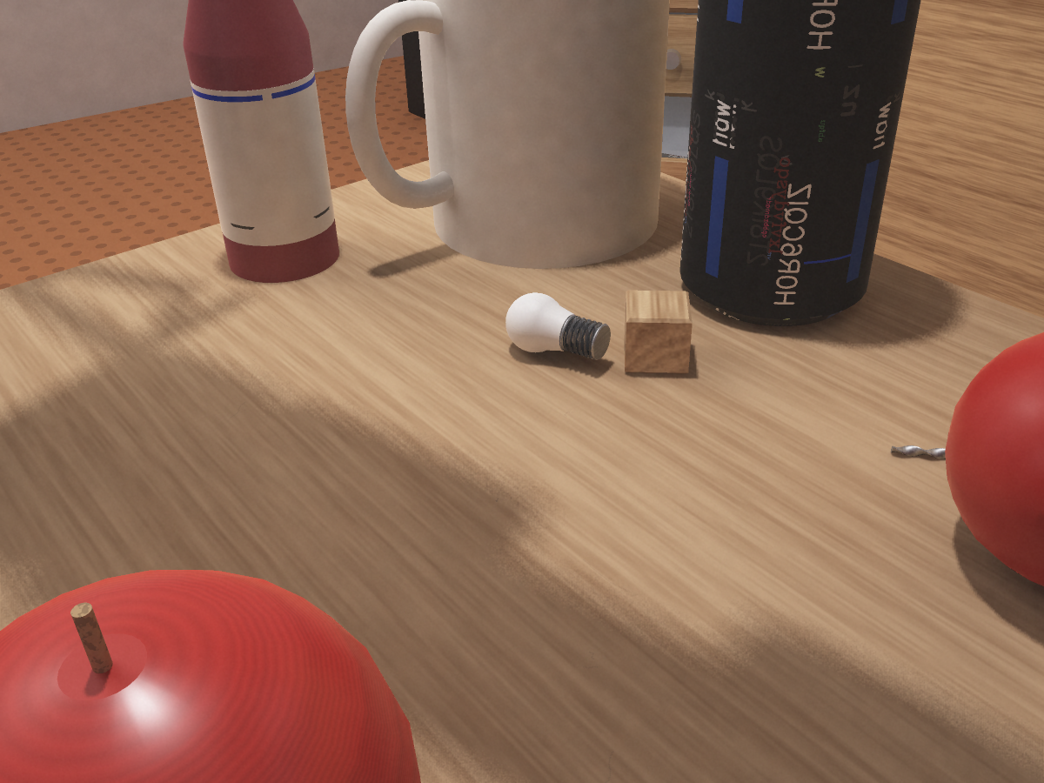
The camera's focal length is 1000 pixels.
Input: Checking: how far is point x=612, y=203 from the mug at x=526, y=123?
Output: Point x=612, y=203 and the mug at x=526, y=123 sit about 0.045 m from each other.
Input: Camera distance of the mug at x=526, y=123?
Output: The mug at x=526, y=123 lies at roughly 0.345 m from the camera.
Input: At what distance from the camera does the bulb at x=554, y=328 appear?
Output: Looking through the camera, the bulb at x=554, y=328 is about 0.312 m away.
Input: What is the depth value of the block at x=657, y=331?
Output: The picture puts the block at x=657, y=331 at a depth of 0.304 m.
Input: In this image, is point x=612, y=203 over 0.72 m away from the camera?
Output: No.
